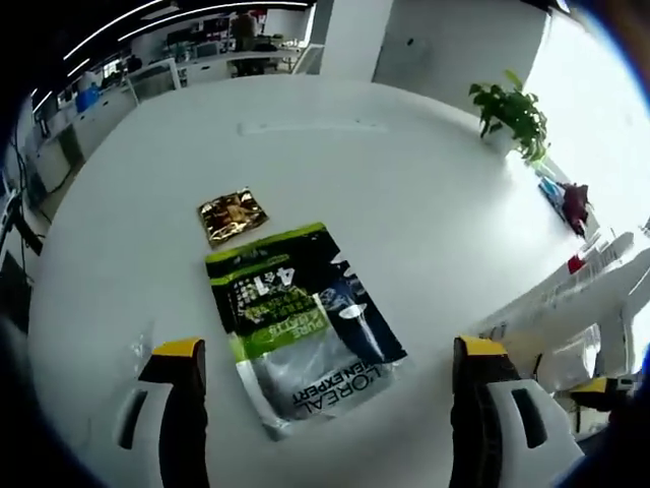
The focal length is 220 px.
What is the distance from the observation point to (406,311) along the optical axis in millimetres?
172

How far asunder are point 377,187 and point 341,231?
0.095 m

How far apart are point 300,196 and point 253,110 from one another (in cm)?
30.7

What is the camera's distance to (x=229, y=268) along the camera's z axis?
0.167 m

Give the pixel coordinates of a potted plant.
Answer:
(513, 111)

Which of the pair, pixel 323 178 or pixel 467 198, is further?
pixel 467 198

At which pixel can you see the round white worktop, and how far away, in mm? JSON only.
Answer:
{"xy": [405, 183], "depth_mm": 287}

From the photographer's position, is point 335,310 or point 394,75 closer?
point 335,310

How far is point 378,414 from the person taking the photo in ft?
0.388

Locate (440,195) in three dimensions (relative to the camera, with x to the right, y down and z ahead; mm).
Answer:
(167, -72, 288)

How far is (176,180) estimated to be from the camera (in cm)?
22.4

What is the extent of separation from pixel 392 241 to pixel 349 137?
0.226 m

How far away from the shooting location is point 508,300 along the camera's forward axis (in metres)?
0.194

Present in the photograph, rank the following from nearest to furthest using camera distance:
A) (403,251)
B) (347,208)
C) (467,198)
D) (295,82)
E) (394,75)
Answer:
(403,251) → (347,208) → (467,198) → (295,82) → (394,75)

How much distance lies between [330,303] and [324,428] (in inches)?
3.90

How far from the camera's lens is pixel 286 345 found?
0.140 meters

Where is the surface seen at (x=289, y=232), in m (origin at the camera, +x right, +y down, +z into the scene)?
(-0.037, -0.011, 0.202)

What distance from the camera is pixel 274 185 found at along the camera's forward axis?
24.0 cm

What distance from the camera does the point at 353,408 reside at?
0.120 m
